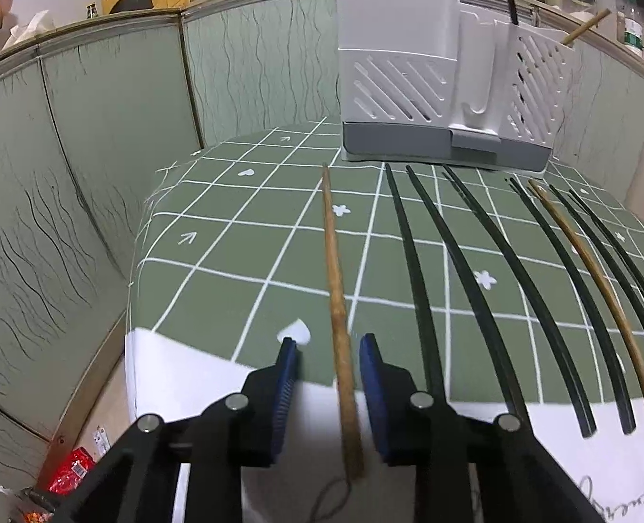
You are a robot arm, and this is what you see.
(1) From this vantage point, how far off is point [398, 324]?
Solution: 134 millimeters.
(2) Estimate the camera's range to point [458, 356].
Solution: 119 millimeters.
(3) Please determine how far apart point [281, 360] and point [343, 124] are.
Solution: 218 millimeters.
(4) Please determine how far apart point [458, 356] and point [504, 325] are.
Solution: 35 millimeters.
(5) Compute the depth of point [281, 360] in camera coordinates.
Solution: 104 millimeters.
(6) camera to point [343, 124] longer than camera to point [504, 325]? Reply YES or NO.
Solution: YES.
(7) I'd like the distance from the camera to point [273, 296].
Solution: 151 millimeters.
